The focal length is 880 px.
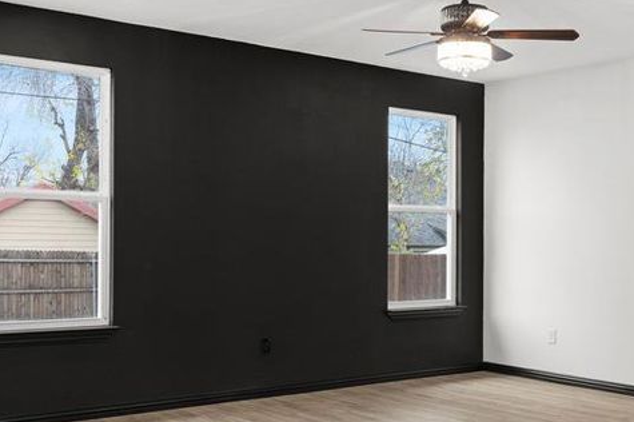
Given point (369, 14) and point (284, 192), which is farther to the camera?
point (284, 192)

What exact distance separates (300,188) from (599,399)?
2839mm

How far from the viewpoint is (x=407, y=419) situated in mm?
5761

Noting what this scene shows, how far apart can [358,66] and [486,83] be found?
57.3 inches

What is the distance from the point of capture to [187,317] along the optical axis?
20.9ft

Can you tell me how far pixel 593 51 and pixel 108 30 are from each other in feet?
11.6

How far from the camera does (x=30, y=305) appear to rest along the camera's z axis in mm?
5862

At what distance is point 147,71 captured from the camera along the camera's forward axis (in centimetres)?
627

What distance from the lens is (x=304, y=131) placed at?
699 centimetres

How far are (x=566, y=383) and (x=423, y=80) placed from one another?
9.52ft

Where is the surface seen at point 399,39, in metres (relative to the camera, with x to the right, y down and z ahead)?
(0.62, -1.27, 6.50)

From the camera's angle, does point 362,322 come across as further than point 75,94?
Yes

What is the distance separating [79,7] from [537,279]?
4298 millimetres

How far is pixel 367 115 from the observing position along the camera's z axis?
7364mm

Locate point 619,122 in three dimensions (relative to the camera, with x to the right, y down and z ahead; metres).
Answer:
(2.44, -0.72, 6.88)

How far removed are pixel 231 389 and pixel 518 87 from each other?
3.67 meters

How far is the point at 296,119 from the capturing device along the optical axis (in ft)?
22.8

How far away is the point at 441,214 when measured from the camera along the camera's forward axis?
792cm

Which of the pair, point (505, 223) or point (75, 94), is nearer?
point (75, 94)

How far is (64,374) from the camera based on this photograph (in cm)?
586

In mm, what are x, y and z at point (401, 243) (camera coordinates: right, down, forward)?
(739, 287, 7631)
